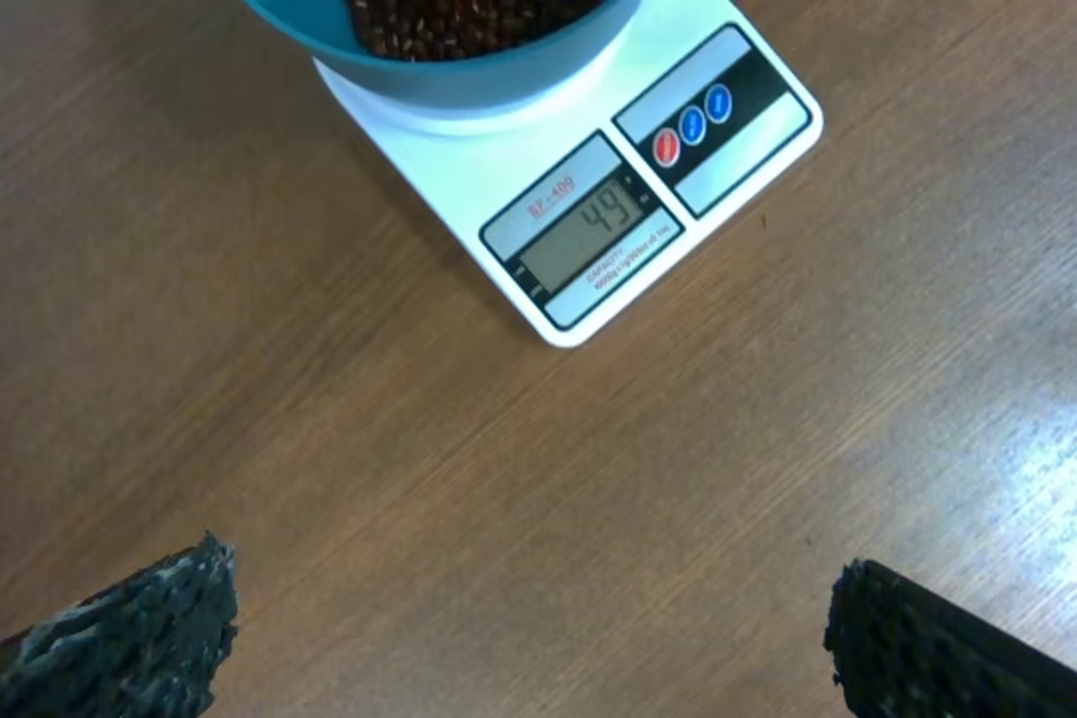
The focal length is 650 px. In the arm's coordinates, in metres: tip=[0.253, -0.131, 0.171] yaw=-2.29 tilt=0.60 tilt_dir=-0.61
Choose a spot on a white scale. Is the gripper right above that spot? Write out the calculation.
White scale: at (579, 182)
Where the gripper would land: (572, 499)
Gap right in the image ~ 0.003 m
Gap up in the image ~ 0.130 m
Image right, in the arm's axes = (cos(yaw), sin(yaw)) = (cos(-2.29), sin(-2.29)) = (-0.659, -0.752)
Image up, in the arm's axes = (-sin(yaw), cos(yaw)) = (0.752, -0.659)
Move = gap right * image right + gap up * image up = 0.003 * (-0.659, -0.752) + 0.130 * (0.752, -0.659) = (0.096, -0.088) m
New position = tip + move = (0.253, -0.131) + (0.096, -0.088) = (0.349, -0.219) m
Length of the move = sqrt(0.096**2 + (-0.088)**2) = 0.130 m
Lined up (within 0.02 m)? 0.130 >= 0.02, so no
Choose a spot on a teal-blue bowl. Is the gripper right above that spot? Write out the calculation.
Teal-blue bowl: at (491, 80)
Where the gripper would land: (572, 499)
Gap right in the image ~ -0.024 m
Gap up in the image ~ 0.138 m
Image right, in the arm's axes = (cos(yaw), sin(yaw)) = (cos(-2.29), sin(-2.29)) = (-0.659, -0.752)
Image up, in the arm's axes = (-sin(yaw), cos(yaw)) = (0.752, -0.659)
Move = gap right * image right + gap up * image up = -0.024 * (-0.659, -0.752) + 0.138 * (0.752, -0.659) = (0.120, -0.073) m
New position = tip + move = (0.253, -0.131) + (0.120, -0.073) = (0.373, -0.204) m
Length of the move = sqrt(0.120**2 + (-0.073)**2) = 0.140 m
Lined up (within 0.02 m)? 0.140 >= 0.02, so no
